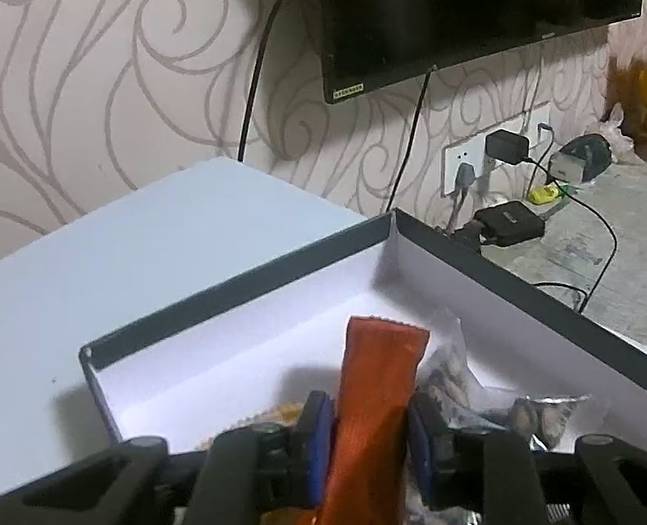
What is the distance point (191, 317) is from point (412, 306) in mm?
106

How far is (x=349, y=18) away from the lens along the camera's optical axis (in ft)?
1.691

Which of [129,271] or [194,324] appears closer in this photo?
[194,324]

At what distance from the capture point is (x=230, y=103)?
0.558 metres

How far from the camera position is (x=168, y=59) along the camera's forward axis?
1.617 ft

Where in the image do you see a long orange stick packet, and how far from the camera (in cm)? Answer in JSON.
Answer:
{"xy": [375, 380], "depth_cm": 12.5}

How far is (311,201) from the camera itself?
368 millimetres

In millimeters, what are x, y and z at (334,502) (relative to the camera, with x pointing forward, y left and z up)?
(114, -2, -53)

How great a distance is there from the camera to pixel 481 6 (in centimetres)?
63.4

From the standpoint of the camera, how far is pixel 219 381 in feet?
0.770

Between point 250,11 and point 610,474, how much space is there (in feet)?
1.807

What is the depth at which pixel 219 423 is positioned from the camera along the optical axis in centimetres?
21.8

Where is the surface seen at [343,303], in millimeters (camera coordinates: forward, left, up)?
(272, -10, -20)

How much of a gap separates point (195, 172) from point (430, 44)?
339 mm

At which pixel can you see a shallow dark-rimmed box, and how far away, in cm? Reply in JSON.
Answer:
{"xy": [580, 328], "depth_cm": 19.4}

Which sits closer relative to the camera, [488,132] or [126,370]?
[126,370]

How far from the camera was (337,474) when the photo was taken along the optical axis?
0.117m

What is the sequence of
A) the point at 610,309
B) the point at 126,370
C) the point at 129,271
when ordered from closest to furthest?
the point at 126,370 < the point at 129,271 < the point at 610,309

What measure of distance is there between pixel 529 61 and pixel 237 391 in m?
0.858
